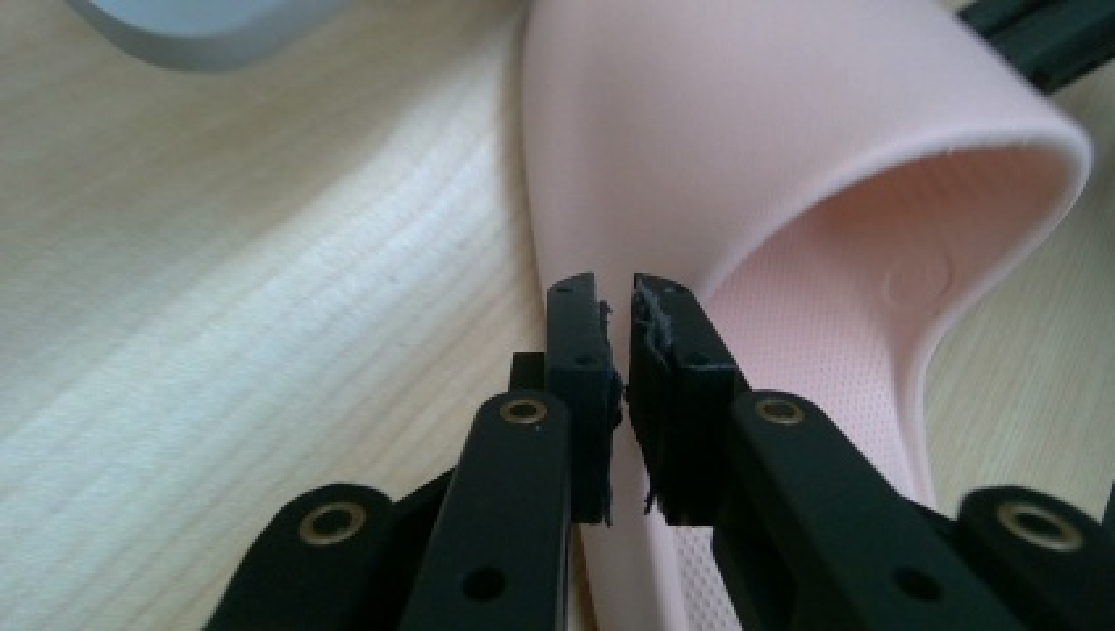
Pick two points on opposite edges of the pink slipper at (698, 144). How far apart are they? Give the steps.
True span ≈ 13.8 cm
Opposite edges: (526, 62), (993, 284)
Apparent span = √((993 − 526)² + (284 − 62)²) = 517 px
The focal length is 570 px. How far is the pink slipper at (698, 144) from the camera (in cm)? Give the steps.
Distance = focal length × true span ÷ apparent span = 570 × 13.8 ÷ 517 = 15.2 cm
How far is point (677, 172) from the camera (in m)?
0.103
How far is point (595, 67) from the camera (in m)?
0.140
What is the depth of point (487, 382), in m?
0.139
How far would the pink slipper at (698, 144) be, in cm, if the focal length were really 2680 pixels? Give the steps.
Distance = focal length × true span ÷ apparent span = 2680 × 13.8 ÷ 517 = 71.5 cm
